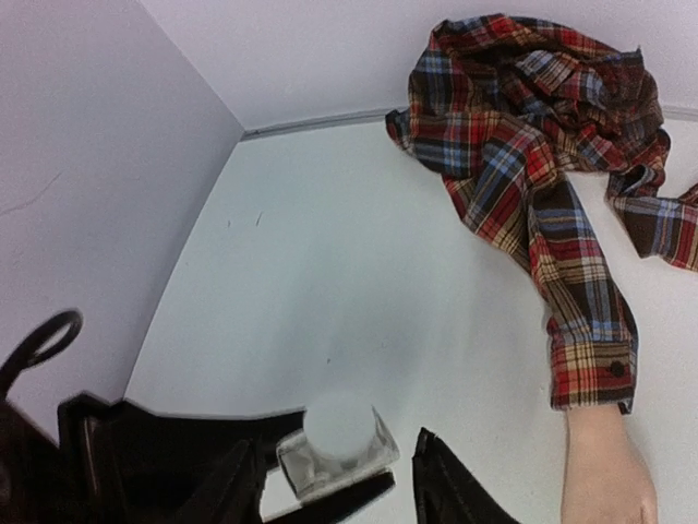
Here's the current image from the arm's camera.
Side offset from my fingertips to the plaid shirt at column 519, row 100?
right 21.1 centimetres

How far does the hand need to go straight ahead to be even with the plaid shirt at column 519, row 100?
36.9 centimetres

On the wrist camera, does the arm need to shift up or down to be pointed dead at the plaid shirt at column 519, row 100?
up

